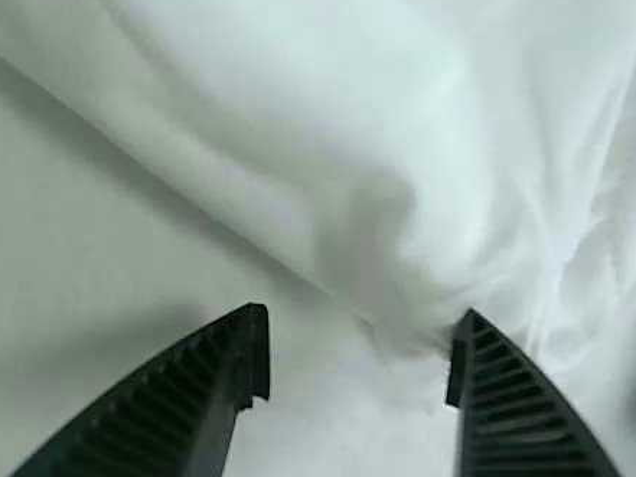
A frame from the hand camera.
**Question:** Where along the depth axis is pixel (235, 190), counting from the camera?
A) 131 mm B) 504 mm C) 257 mm
**Answer:** A

**Question:** Where along the depth axis is pixel (596, 294), counting from the camera?
A) 230 mm B) 148 mm C) 95 mm D) 61 mm
**Answer:** B

**Question:** Where along the depth axis is pixel (397, 38), counting from the camera?
A) 139 mm B) 92 mm C) 211 mm
**Answer:** A

**Question:** Where along the depth axis is pixel (268, 54), counting from the camera?
A) 203 mm B) 129 mm C) 503 mm D) 320 mm
**Answer:** B

**Question:** Where along the depth axis is pixel (607, 110), counting from the camera?
A) 149 mm B) 78 mm C) 284 mm D) 542 mm
**Answer:** A

